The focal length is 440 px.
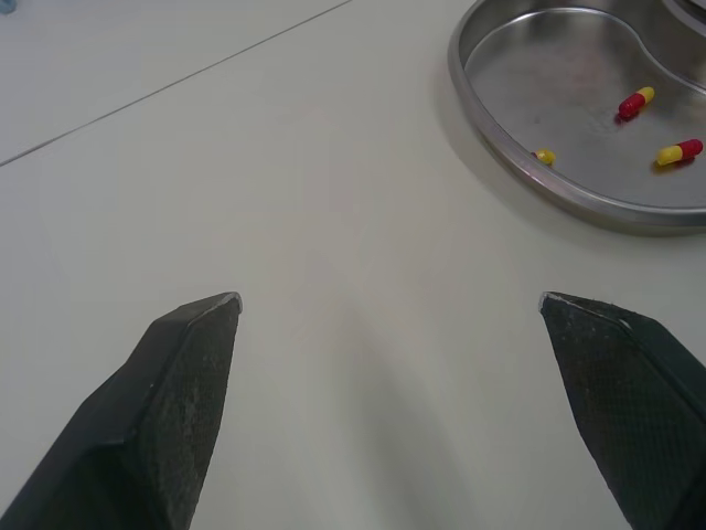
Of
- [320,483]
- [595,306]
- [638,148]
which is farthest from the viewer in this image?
[638,148]

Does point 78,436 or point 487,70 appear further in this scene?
point 487,70

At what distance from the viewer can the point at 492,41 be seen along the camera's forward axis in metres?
0.27

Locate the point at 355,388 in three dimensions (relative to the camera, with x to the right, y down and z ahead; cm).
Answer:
(-0.1, 5.1, 17.8)

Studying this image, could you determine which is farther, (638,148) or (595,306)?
(638,148)

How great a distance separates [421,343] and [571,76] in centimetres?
17.6

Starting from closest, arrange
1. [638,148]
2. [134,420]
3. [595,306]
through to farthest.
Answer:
[134,420] → [595,306] → [638,148]

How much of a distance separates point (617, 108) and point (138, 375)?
0.25 metres

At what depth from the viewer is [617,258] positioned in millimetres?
186

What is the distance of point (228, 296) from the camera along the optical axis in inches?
3.84

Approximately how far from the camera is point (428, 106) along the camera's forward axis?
250mm

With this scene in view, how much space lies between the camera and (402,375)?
6.97 inches

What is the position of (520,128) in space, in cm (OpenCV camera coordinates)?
(8.6, -7.2, 23.3)

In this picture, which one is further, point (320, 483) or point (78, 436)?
point (320, 483)

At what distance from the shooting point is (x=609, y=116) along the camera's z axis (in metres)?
0.23

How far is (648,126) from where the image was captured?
0.714 feet

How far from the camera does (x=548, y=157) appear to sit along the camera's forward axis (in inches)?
8.25

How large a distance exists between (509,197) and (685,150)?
7.7 cm

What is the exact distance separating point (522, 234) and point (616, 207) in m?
0.04

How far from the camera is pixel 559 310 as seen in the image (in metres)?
0.10

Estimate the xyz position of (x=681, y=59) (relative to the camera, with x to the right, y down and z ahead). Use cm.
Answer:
(16.0, -10.1, 21.6)

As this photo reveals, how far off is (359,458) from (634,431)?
0.12 m

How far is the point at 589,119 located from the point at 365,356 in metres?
0.17
